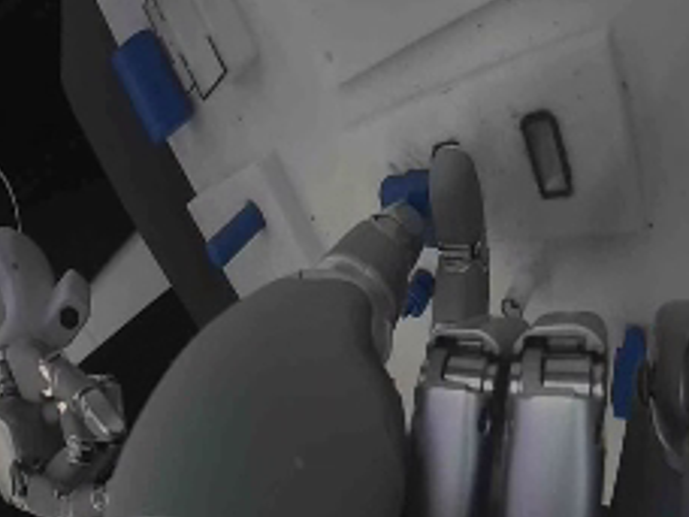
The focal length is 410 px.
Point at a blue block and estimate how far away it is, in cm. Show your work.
Pixel: (143, 65)
Edges: (130, 40), (174, 129)
Apparent size = sqrt((174 - 130)^2 + (129 - 40)^2) = 99 px
Actual size: about 5.5 cm
Distance = focal length * actual size / apparent size = 410 * 5.5 / 99 = 22.8 cm
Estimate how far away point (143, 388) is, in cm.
131.6
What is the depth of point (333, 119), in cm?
17.5
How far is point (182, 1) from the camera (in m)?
0.17
